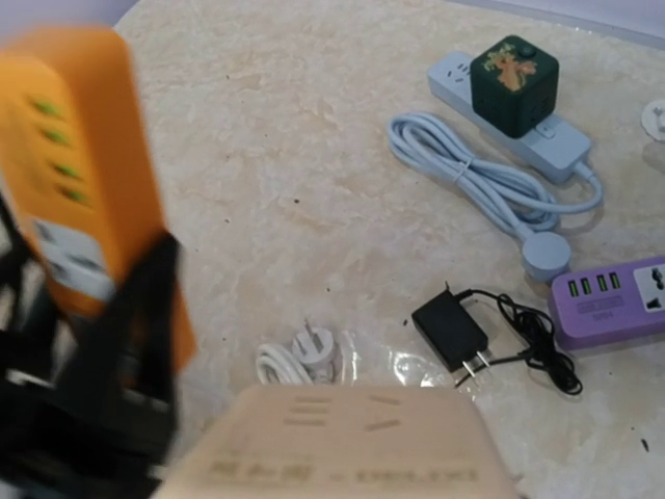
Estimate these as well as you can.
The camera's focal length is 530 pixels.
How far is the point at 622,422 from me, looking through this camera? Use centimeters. I'd estimate 33.2 centimeters.
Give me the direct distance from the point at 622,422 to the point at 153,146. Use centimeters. Roughly 54.3 centimeters.
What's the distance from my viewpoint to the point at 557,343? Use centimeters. I'd say 36.7 centimeters.
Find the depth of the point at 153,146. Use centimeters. About 59.5 centimeters from the camera.
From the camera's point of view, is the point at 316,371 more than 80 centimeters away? No
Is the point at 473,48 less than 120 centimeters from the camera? Yes
